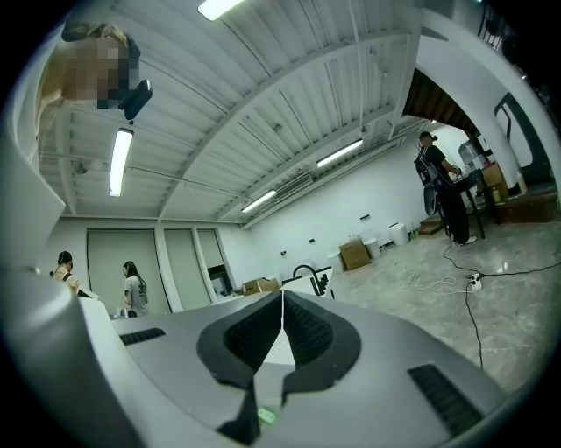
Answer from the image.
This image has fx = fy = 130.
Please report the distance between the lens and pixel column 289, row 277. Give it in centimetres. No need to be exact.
453 cm
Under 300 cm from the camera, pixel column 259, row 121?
yes
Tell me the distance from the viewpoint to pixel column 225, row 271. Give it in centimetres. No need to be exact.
391 cm
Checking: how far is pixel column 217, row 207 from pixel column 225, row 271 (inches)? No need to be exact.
80 in
